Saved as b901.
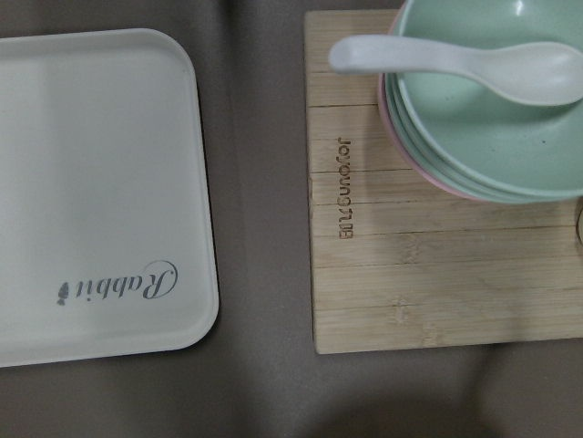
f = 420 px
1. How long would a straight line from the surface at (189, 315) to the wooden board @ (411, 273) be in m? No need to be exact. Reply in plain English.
Somewhere around 0.17 metres.
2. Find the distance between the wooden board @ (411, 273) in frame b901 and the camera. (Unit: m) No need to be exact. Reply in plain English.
0.30 metres.
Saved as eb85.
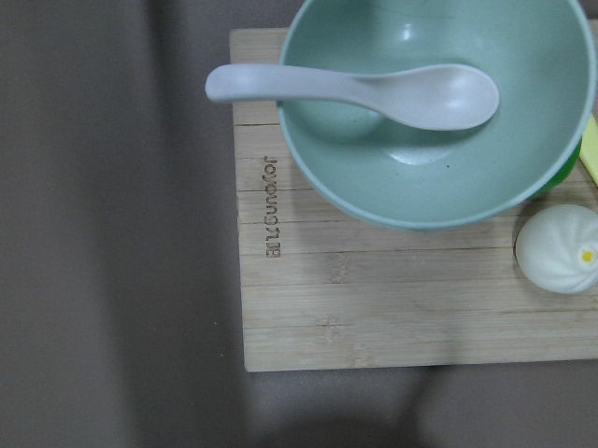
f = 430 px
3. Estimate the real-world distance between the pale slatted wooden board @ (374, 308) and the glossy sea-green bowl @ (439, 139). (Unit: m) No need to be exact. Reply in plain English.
Around 0.13 metres, point to point.
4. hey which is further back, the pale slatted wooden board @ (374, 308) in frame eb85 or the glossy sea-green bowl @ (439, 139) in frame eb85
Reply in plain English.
The pale slatted wooden board.
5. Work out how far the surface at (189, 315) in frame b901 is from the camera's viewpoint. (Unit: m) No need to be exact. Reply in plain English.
0.31 metres, roughly.
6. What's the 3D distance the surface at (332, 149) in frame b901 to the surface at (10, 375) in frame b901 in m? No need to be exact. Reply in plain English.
Close to 0.29 metres.
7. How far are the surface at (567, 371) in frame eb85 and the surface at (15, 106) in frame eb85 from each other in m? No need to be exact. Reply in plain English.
Roughly 0.45 metres in a straight line.
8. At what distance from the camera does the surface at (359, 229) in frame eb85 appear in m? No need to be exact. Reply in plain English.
Close to 0.30 metres.
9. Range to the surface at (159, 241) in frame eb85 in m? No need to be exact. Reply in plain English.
Depth: 0.32 metres.
